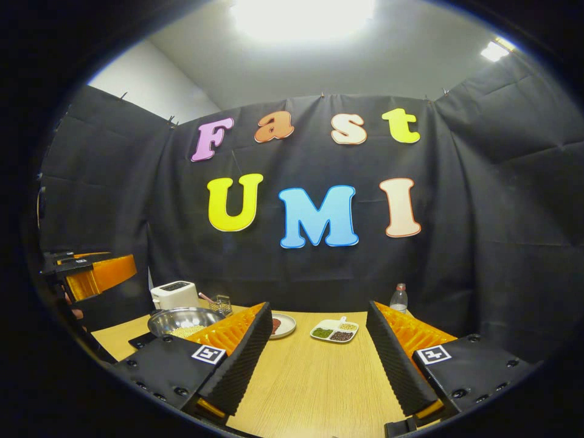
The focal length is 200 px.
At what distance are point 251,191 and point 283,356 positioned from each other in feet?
2.684

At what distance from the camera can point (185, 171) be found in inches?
42.98

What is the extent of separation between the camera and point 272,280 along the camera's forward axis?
883 millimetres

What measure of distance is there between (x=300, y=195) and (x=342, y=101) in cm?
71.3

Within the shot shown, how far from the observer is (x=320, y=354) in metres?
0.464

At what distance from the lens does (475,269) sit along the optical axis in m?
0.532

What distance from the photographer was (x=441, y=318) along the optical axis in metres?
0.634

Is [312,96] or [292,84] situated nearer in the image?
[312,96]

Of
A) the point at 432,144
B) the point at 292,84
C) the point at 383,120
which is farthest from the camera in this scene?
the point at 292,84

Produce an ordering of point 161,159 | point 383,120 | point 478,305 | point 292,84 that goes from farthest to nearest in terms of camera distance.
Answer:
point 292,84 → point 161,159 → point 383,120 → point 478,305

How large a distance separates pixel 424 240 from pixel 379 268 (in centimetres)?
25.7

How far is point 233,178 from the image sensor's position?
100.5cm

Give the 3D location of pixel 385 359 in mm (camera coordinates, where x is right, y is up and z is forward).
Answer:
(50, -93, 76)

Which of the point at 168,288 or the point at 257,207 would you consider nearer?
the point at 168,288

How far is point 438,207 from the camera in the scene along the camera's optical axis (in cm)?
70.6

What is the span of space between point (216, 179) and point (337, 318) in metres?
0.990

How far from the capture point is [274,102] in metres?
1.049

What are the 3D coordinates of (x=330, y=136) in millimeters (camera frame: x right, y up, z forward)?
(185, 485, 916)

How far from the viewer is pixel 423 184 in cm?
75.5

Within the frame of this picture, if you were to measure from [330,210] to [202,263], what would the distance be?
2.446 feet

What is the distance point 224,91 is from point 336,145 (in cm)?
213.3

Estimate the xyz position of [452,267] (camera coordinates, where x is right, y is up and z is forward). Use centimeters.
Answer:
(71.1, -24.9, 63.8)

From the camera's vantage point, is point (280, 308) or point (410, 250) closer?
point (410, 250)
